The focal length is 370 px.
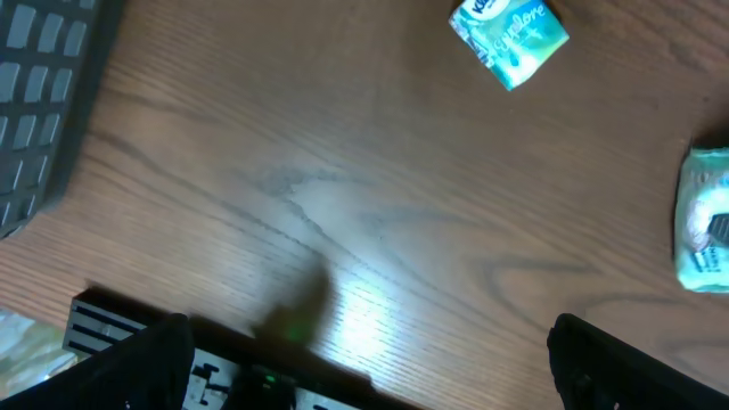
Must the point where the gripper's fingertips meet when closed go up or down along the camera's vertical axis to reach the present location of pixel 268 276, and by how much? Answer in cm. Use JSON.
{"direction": "down", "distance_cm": 3.3}

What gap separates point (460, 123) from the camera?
31.6cm

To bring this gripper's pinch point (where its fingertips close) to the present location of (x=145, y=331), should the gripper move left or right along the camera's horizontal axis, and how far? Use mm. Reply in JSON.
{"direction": "left", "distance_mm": 48}

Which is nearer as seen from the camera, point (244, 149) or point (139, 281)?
point (244, 149)

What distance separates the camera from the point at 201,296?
356 millimetres

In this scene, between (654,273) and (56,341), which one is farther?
(56,341)

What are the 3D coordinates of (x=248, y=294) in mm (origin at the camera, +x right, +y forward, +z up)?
(-112, 354, -85)

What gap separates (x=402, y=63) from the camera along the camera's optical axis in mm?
307

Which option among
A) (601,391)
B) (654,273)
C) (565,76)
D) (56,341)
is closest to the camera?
(601,391)

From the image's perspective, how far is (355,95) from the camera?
0.31 m

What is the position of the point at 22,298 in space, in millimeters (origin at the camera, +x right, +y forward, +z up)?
(-342, 364, -92)

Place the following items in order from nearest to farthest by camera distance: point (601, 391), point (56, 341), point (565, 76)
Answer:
1. point (601, 391)
2. point (565, 76)
3. point (56, 341)

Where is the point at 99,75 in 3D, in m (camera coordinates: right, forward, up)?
(-0.228, 0.313, 0.111)

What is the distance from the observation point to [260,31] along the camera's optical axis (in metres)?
0.31

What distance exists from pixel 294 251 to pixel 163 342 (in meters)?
0.26

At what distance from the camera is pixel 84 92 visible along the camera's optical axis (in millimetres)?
308

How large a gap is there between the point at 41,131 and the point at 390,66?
0.899ft

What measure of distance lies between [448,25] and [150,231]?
0.32m

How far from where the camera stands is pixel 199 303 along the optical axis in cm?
35.8

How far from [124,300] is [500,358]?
0.37 metres

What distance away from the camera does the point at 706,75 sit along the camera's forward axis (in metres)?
0.30

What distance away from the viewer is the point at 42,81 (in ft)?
0.84

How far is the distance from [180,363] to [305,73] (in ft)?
0.88

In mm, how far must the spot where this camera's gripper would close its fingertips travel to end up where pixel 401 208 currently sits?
241

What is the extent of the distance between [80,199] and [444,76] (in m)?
0.35

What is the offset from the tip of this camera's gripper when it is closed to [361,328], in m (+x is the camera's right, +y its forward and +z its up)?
(-0.003, 0.262, -0.085)
